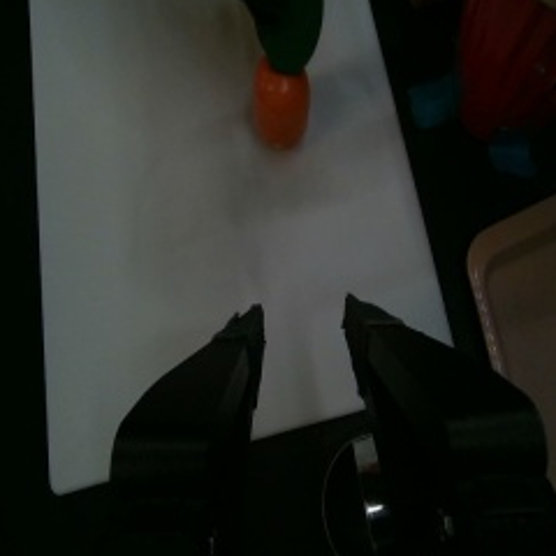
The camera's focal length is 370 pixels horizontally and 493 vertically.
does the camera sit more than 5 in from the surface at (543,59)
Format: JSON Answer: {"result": true}
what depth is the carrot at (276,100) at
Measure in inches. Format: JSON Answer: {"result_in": 9.1}
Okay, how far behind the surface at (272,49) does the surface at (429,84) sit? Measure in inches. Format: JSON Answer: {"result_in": 2.0}
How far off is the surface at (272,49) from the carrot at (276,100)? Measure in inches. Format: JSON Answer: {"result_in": 0.9}
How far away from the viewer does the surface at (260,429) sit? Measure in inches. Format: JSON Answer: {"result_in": 9.6}
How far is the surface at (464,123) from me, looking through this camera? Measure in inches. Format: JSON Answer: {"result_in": 10.3}
